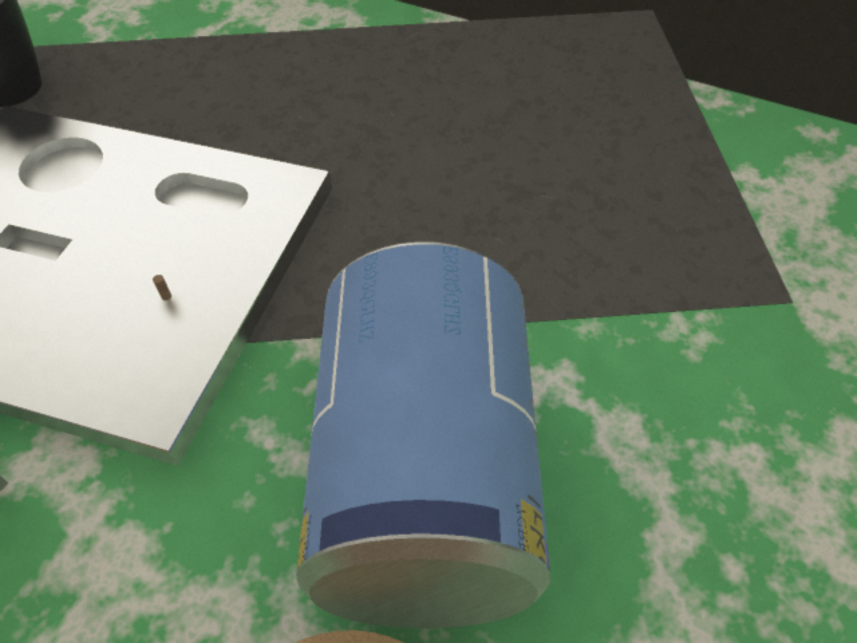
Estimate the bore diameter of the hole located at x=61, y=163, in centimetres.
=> 4 cm
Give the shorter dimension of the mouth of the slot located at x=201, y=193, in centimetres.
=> 2 cm
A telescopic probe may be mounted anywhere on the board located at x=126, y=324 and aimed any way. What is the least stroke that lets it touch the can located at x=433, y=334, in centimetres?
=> 5 cm
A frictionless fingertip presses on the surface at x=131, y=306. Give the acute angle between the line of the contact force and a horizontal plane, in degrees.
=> 90 deg
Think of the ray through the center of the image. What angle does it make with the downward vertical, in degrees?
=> 37 deg
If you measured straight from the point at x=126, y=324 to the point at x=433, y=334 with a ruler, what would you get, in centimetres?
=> 15 cm
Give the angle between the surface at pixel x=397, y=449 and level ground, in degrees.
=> 9 deg
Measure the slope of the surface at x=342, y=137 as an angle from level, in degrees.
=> 0 deg
